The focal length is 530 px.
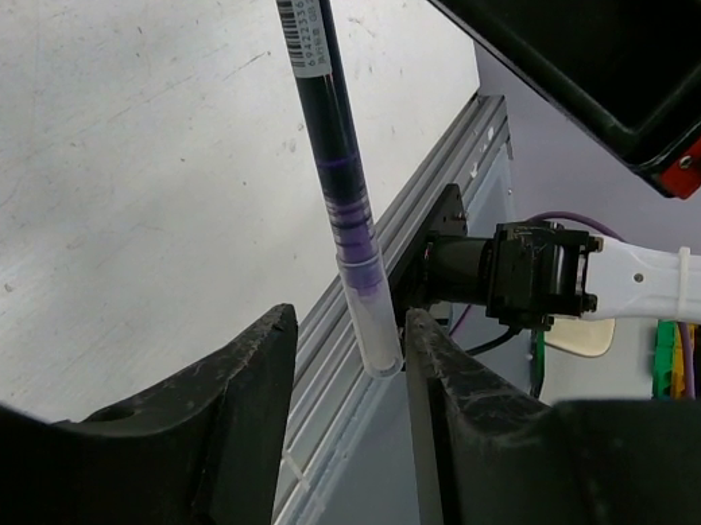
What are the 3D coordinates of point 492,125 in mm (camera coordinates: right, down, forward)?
(177, -170, 648)

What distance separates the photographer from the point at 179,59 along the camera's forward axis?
0.825ft

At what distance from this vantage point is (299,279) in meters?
0.34

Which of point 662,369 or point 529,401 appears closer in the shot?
point 529,401

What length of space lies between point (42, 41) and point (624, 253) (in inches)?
14.96

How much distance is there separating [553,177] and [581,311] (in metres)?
0.36

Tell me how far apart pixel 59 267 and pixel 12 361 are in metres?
0.04

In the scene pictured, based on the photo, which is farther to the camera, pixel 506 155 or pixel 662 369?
pixel 662 369

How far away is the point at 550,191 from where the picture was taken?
2.352 feet

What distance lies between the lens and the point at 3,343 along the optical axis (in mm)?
196

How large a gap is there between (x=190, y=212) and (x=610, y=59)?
0.711 ft

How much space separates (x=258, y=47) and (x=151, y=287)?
0.15 metres

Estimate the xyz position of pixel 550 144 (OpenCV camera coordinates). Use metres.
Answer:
(0.259, -0.152, 0.672)

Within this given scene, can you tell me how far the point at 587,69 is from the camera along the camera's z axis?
8.7cm

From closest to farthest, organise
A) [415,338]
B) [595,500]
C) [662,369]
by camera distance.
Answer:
1. [595,500]
2. [415,338]
3. [662,369]

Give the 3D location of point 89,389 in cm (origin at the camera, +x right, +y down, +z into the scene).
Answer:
(-11.0, 5.4, 22.6)

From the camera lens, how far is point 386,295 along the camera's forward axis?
13.4cm

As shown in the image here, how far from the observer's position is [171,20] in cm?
24.6

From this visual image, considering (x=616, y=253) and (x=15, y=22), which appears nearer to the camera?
(x=15, y=22)

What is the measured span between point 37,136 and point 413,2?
0.35 m

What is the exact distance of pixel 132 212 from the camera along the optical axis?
23.7cm

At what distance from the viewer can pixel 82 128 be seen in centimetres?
21.4

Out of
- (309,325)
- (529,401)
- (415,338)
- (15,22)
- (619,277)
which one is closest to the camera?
(529,401)
